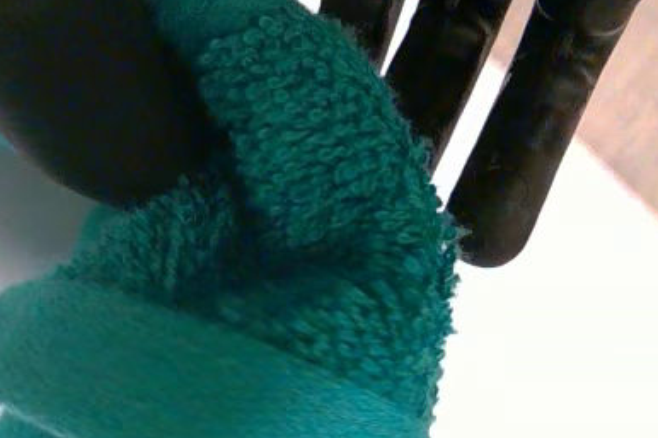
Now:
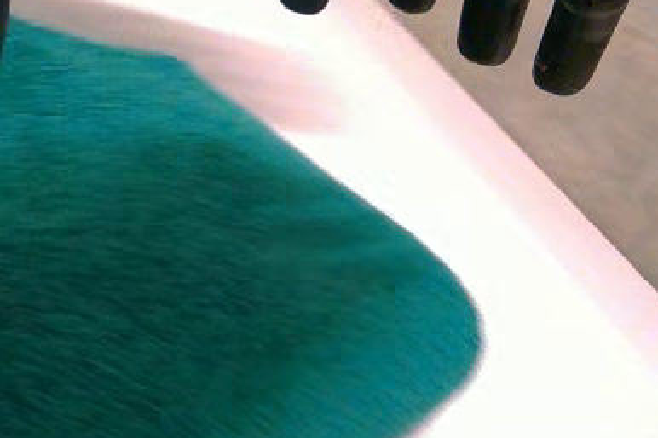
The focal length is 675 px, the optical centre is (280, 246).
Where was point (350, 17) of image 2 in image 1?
out of view
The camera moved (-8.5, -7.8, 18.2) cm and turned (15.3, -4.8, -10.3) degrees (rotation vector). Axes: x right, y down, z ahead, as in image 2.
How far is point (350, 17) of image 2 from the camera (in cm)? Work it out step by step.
Same point in image 1: out of view, so can't triangulate
Estimated depth ≈ 66.3 cm
